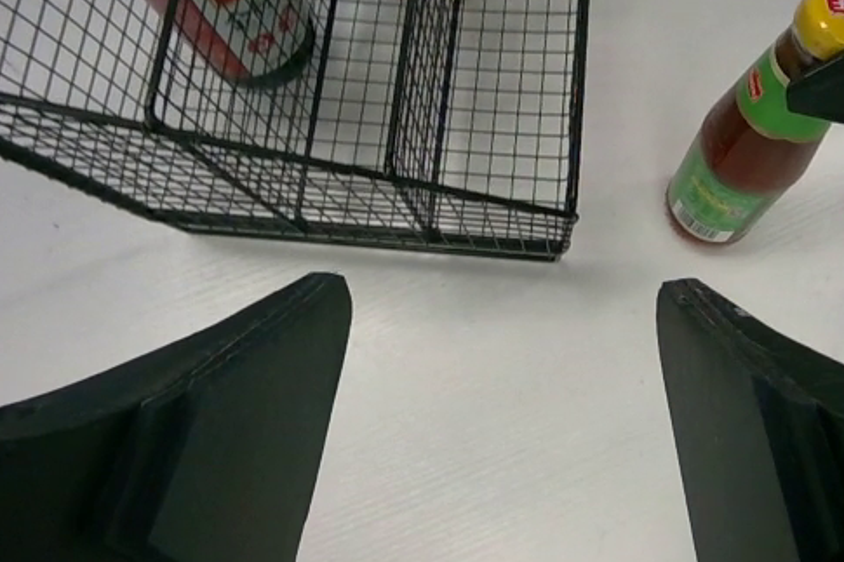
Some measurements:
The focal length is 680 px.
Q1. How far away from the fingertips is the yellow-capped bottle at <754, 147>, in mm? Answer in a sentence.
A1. The distance separating the yellow-capped bottle at <754, 147> from the fingertips is 175 mm.

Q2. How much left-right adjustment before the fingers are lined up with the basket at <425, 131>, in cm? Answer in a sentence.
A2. The side offset from the fingertips to the basket at <425, 131> works out to 5.6 cm to the left.

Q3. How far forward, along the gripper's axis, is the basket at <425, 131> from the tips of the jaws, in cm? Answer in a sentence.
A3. Along the gripper's pointing direction, the basket at <425, 131> lies ahead of the fingertips by 21.5 cm.

